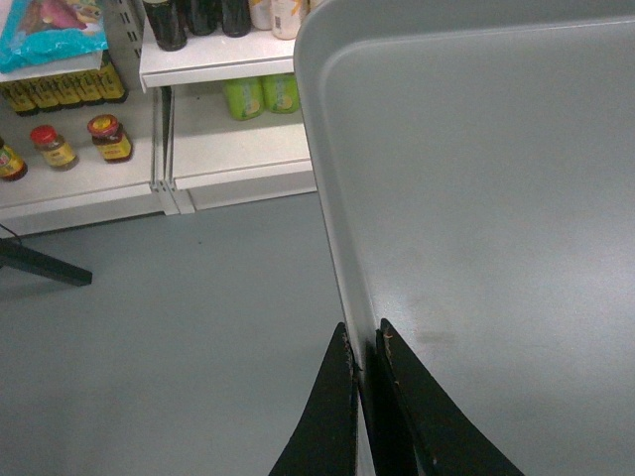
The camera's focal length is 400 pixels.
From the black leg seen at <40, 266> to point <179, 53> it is 0.556 m.
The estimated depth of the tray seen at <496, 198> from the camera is 0.121 m.
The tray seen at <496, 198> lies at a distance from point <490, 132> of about 0.027 m.
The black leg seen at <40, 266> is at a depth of 0.865 m.
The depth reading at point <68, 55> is 0.751 m.
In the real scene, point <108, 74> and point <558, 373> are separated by 1.309 m, point to point.
